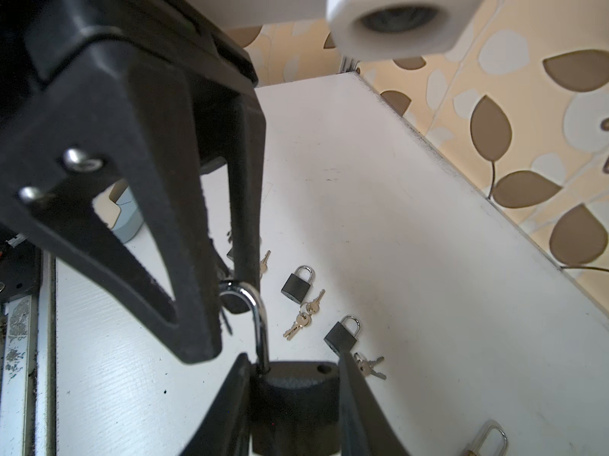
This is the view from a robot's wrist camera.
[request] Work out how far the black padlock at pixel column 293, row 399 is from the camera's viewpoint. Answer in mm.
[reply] Around 85mm
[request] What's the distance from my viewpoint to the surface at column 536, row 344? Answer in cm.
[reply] Around 37.3cm
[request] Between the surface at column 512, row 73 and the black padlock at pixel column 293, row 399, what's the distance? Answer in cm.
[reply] Around 59.6cm
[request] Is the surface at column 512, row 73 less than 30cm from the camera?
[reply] No
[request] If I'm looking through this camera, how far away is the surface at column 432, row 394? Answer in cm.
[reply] Around 31.9cm
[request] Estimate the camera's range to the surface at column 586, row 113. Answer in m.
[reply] Around 0.387m
